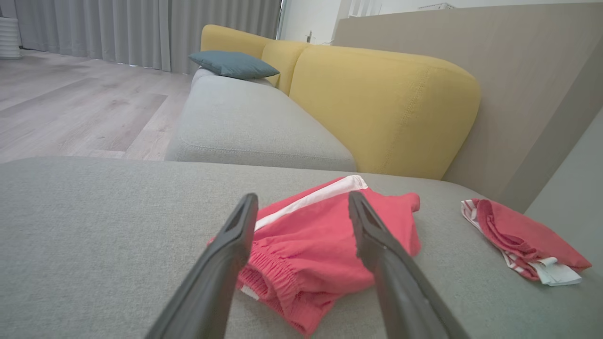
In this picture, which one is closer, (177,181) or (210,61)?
(177,181)

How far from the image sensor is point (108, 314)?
17.4 cm

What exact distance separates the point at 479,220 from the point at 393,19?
118.5 centimetres

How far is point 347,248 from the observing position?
0.218 meters

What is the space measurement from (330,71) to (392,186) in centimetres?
76.9

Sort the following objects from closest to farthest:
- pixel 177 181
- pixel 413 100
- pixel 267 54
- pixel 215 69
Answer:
pixel 177 181 → pixel 413 100 → pixel 215 69 → pixel 267 54

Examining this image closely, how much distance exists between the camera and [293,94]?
4.996 ft

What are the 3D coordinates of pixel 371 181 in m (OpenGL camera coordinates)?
(0.159, -0.004, -0.521)

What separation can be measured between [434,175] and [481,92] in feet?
1.042

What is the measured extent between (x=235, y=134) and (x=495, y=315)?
630mm

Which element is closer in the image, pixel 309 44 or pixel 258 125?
pixel 258 125

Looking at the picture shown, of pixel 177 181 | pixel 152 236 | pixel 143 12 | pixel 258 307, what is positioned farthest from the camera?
pixel 143 12

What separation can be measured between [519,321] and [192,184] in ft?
1.547

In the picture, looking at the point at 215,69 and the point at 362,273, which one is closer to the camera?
the point at 362,273

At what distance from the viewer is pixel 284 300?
0.172 meters

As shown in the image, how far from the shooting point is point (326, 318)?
0.700 ft

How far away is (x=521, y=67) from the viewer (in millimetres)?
649

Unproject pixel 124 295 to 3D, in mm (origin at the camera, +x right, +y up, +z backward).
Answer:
(-150, -98, -188)

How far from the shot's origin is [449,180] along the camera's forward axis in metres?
0.841

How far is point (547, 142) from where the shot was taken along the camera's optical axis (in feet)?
2.041

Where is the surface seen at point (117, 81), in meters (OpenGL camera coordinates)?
(-1.766, 0.945, -2.135)

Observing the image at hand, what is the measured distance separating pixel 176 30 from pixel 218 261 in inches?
153.08

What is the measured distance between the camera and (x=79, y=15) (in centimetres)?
256.8
